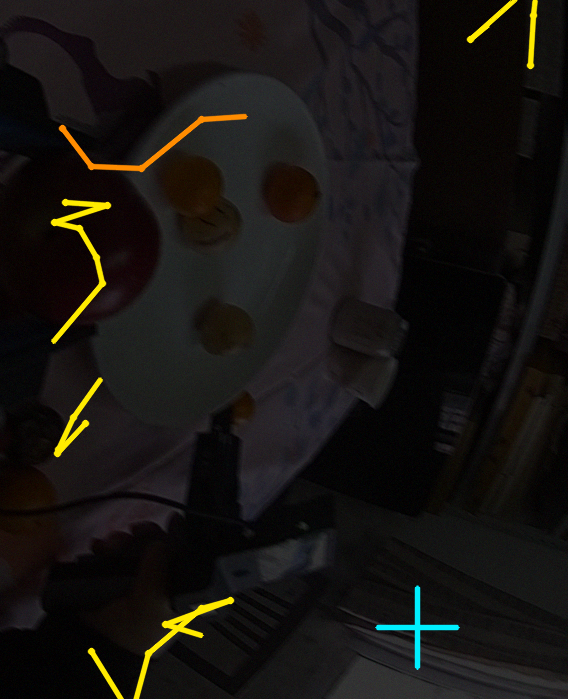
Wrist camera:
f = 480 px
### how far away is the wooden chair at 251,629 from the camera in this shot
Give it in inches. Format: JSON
{"answer_in": 37}

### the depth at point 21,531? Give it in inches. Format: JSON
{"answer_in": 10}

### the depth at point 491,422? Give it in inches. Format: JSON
{"answer_in": 59}

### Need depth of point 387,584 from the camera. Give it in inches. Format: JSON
{"answer_in": 58}

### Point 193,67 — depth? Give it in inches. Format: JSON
{"answer_in": 10}

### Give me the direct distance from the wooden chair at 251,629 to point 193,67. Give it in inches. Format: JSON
{"answer_in": 42}

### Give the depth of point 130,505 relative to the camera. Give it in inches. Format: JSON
{"answer_in": 15}

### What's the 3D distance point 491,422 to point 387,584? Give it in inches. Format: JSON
{"answer_in": 25}

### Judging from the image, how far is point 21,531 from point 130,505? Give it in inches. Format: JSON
{"answer_in": 6}

